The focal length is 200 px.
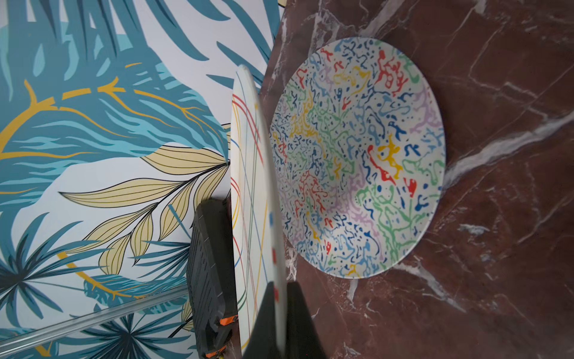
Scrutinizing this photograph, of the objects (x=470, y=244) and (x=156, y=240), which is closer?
(x=470, y=244)

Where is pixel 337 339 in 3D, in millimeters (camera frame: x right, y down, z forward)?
(67, 183, 243)

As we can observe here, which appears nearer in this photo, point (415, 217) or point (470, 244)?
point (470, 244)

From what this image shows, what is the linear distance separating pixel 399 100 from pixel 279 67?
0.607ft

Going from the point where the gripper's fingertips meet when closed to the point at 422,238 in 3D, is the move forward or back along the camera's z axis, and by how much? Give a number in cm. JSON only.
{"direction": "forward", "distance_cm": 5.6}

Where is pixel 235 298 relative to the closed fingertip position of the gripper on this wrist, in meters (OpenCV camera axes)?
(-0.091, 0.170, 0.296)

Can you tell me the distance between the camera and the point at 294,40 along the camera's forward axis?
26.6 cm

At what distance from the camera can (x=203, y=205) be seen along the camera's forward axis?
0.495 metres

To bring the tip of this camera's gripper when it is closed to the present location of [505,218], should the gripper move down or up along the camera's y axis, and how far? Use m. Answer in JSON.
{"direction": "up", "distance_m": 0.028}

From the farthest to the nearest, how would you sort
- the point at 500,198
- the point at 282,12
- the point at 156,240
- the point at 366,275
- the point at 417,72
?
the point at 156,240 → the point at 282,12 → the point at 366,275 → the point at 417,72 → the point at 500,198

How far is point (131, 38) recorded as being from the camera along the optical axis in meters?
0.267

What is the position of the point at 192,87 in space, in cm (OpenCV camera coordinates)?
(-14.9, -13.8, 33.7)

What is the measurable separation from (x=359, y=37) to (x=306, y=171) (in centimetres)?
13.4

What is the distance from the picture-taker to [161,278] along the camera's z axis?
0.638m

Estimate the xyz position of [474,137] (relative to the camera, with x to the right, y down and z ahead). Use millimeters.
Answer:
(121, -23, 126)

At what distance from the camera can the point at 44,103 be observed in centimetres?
27.7

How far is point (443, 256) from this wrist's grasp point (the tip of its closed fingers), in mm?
122

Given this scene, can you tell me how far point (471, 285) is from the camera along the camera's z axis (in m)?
0.130

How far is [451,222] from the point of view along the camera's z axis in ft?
0.450

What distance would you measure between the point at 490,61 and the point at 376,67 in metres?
0.072

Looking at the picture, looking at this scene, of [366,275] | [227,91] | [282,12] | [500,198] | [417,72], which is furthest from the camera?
[227,91]

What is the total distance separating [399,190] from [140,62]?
1.187ft

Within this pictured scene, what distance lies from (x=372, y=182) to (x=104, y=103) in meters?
0.387

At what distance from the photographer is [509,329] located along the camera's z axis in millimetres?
116

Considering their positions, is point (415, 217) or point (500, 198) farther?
point (415, 217)

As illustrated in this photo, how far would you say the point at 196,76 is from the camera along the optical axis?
1.075ft

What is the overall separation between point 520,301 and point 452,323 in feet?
0.141
